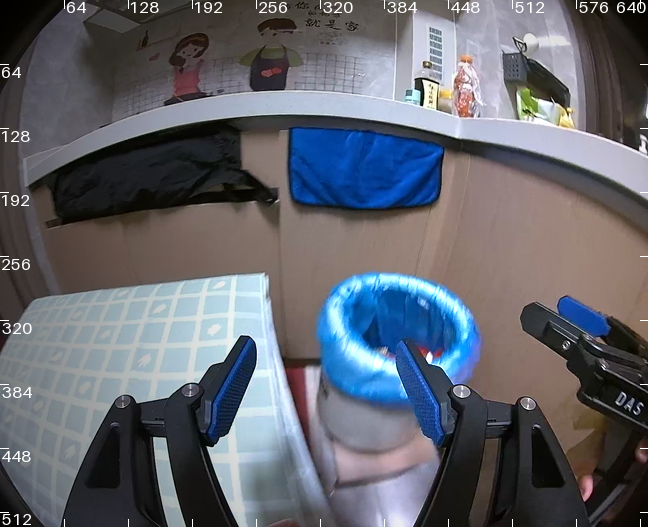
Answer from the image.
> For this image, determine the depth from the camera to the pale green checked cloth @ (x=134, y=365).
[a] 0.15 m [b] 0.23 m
[b]
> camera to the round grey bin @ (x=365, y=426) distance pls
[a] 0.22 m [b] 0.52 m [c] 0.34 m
[c]
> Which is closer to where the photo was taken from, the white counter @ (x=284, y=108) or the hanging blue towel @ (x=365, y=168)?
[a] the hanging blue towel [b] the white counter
[b]
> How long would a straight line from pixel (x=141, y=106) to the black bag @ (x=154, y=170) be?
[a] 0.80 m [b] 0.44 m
[a]
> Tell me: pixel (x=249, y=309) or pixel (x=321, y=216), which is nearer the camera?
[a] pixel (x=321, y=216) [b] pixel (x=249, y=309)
[b]
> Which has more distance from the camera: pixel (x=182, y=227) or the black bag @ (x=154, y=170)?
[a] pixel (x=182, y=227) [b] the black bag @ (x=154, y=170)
[a]
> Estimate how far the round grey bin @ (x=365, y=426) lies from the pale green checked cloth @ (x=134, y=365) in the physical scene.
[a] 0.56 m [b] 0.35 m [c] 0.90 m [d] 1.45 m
[b]
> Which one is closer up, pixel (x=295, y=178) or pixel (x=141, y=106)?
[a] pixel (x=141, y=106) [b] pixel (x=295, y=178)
[b]
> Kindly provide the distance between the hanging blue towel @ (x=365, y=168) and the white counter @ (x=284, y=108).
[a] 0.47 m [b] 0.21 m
[b]
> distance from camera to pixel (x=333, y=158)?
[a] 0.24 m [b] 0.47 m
[b]
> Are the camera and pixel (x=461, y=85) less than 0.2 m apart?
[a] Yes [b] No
[b]
